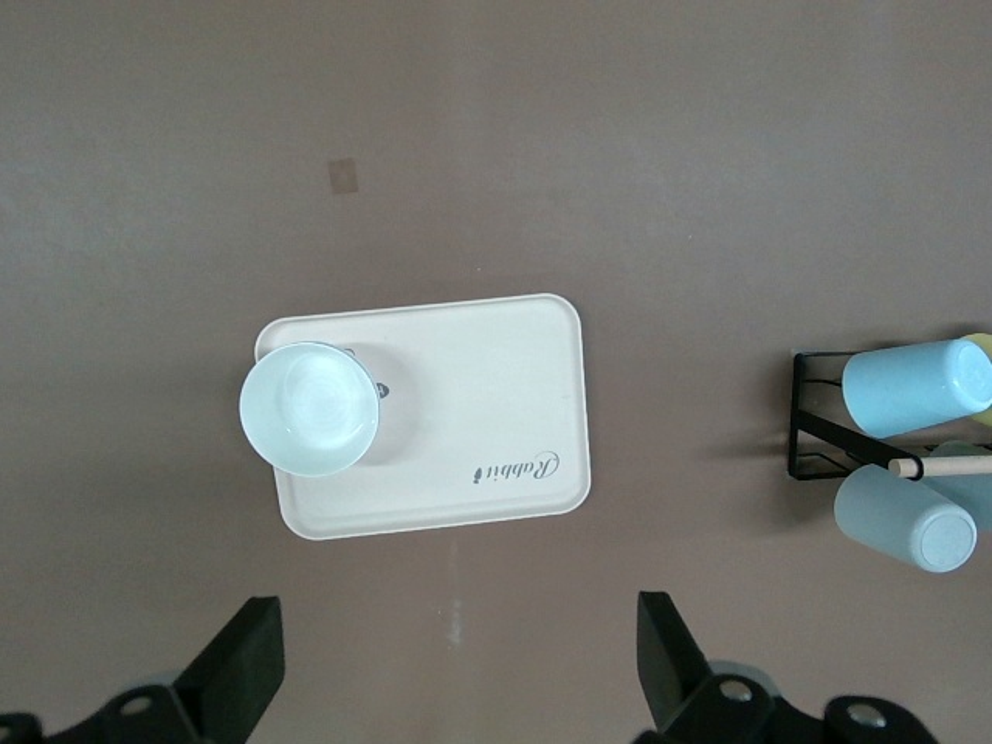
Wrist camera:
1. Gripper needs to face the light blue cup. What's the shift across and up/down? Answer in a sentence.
In the plane at right angles to the fingers, the tool must move to align with the light blue cup by 328 mm to the right and 28 mm up.
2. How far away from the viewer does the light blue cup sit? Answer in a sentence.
The light blue cup appears at a camera distance of 459 mm.
